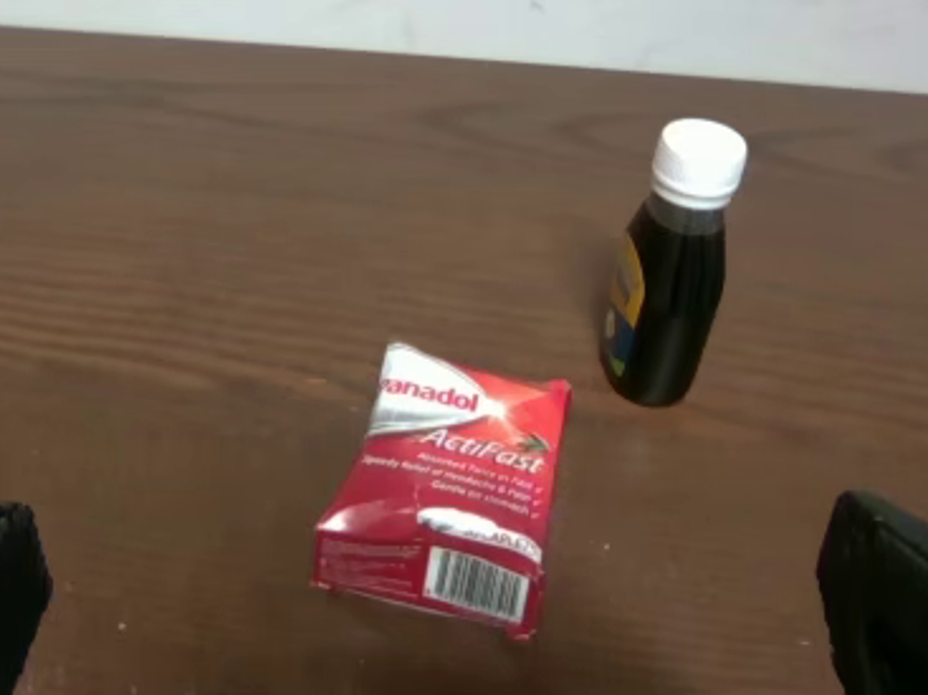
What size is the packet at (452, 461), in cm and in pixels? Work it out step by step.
True span ≈ 8.0 cm
Endpoints: (420, 608), (473, 371)
Span in the image = √((473 − 420)² + (608 − 371)²) = 243 px
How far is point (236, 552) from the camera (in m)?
0.273
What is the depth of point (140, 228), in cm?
42.0
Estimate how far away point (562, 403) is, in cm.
28.9
